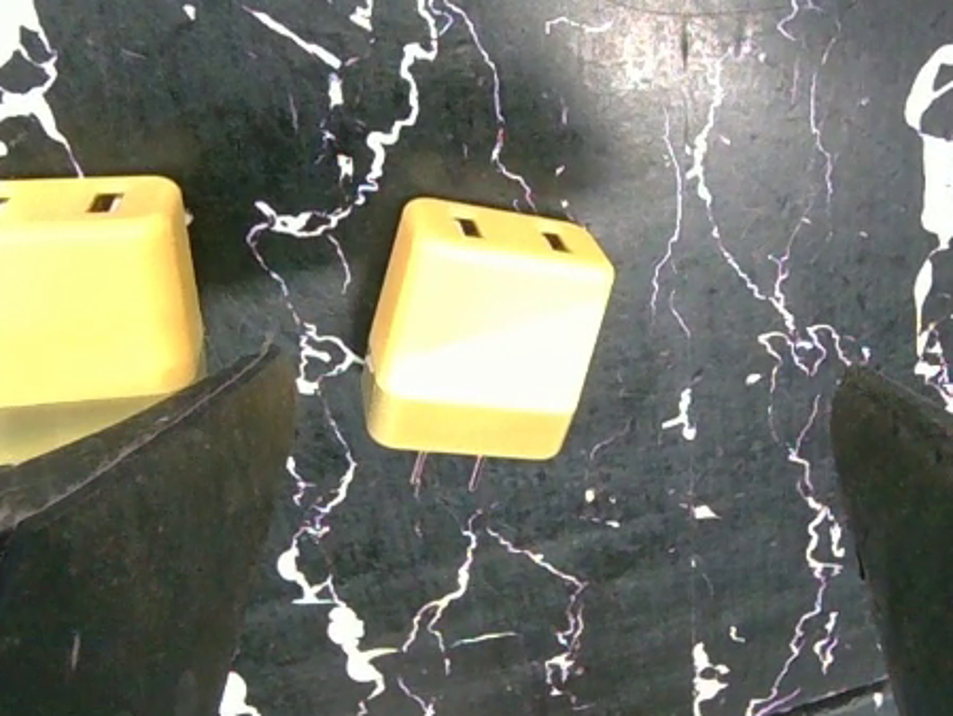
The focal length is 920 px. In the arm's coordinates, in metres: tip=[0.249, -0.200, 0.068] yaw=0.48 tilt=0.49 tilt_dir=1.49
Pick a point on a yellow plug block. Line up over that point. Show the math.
Yellow plug block: at (495, 294)
Going straight down, the gripper lands at: (517, 292)
Gap right in the picture ≈ -0.004 m
Gap up in the picture ≈ 0.001 m
Picture right, in the arm's axes = (cos(yaw), sin(yaw)) = (cos(0.48), sin(0.48)) = (0.887, 0.462)
Picture up, in the arm's axes = (-sin(yaw), cos(yaw)) = (-0.462, 0.887)
Move = gap right · picture right + gap up · picture up = -0.004 · (0.887, 0.462) + 0.001 · (-0.462, 0.887) = (-0.004, -0.001) m
Goal = tip + move = (0.249, -0.200) + (-0.004, -0.001) = (0.245, -0.201) m
Length of the move = √((-0.004)² + (-0.001)²) = 0.004 m
Lined up to begin with (within 0.02 m)? 0.004 < 0.02, so yes
